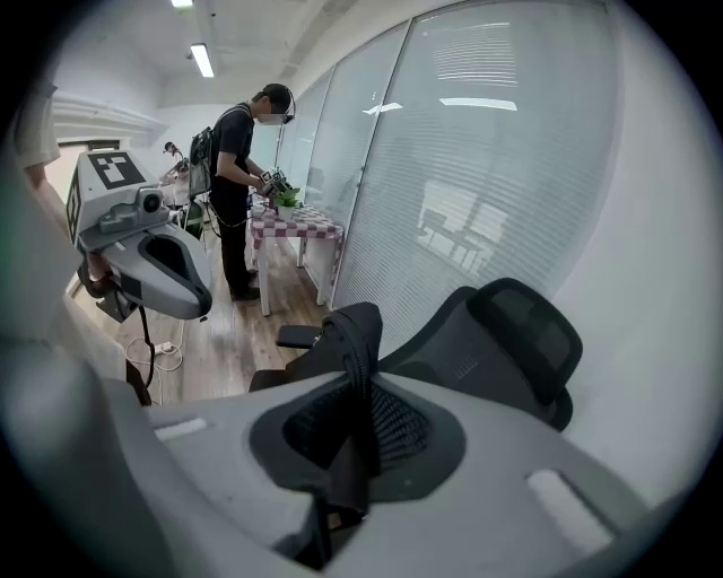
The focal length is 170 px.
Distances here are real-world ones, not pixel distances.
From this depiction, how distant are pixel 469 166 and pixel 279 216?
1.088 metres

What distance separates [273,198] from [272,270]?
1.030m

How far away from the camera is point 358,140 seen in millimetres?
917

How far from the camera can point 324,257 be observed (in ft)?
4.420

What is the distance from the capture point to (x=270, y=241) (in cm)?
229.3

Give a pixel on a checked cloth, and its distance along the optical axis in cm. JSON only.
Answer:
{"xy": [296, 227], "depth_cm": 100.7}

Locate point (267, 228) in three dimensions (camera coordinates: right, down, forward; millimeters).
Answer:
(-561, -342, 903)

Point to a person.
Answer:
(240,171)

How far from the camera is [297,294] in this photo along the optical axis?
1.593 metres

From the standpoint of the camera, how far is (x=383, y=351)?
39.66 inches

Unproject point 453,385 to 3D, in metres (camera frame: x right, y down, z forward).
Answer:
(0.282, 0.306, 0.446)

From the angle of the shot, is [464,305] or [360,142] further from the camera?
[360,142]

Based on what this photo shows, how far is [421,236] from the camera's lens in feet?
2.323

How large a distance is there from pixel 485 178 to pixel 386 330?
854 mm

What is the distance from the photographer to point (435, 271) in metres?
0.680

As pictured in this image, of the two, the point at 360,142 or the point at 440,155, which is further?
the point at 360,142

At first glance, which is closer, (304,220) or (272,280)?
(304,220)

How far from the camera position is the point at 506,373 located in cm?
35.7

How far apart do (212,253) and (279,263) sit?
0.908 m
